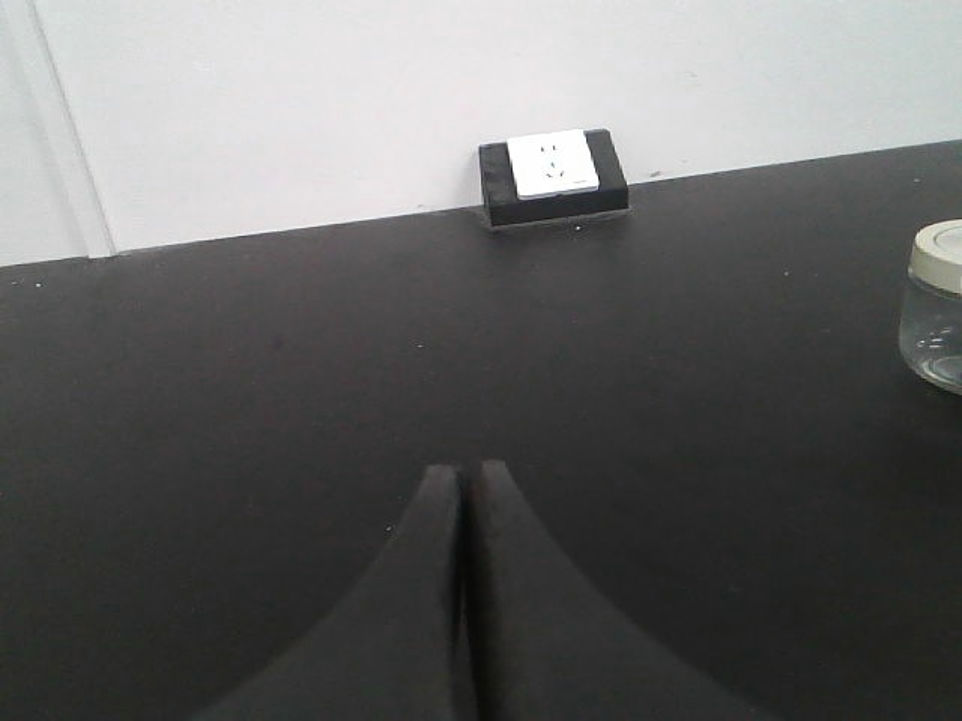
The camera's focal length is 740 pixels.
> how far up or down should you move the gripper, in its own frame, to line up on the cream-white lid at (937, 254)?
It's 1.5 inches down.
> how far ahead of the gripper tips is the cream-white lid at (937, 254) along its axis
Looks like 10.8 inches.
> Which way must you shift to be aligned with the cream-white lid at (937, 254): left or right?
Right for the cream-white lid at (937, 254).
